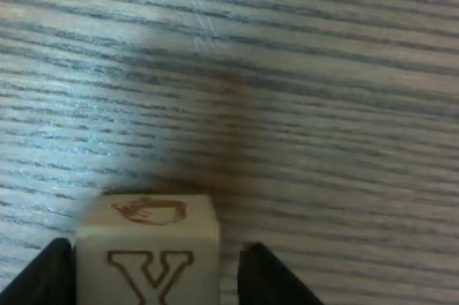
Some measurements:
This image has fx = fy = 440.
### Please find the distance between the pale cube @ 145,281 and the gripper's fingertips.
The pale cube @ 145,281 sits 11 mm from the gripper's fingertips.

